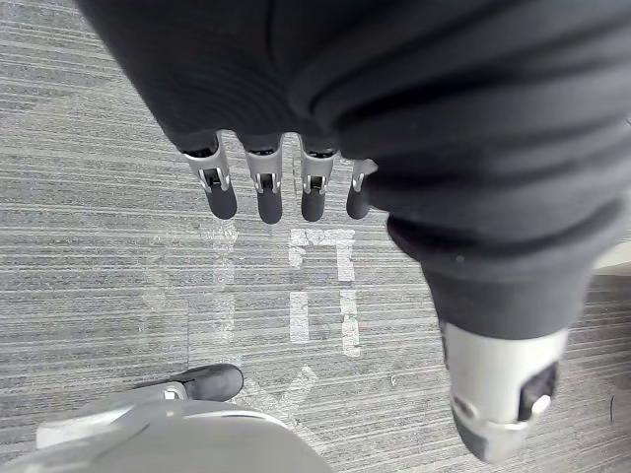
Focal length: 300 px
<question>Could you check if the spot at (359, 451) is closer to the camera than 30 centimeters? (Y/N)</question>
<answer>N.</answer>
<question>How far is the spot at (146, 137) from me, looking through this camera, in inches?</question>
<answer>Its depth is about 24.7 inches.</answer>
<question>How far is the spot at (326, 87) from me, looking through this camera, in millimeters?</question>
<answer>62 millimeters or so.</answer>
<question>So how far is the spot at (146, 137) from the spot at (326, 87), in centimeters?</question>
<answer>My estimate is 70.2 centimeters.</answer>
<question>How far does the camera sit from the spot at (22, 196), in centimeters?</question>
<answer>Approximately 54.2 centimeters.</answer>
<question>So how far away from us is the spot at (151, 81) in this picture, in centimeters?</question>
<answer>It's roughly 7.5 centimeters from the lens.</answer>
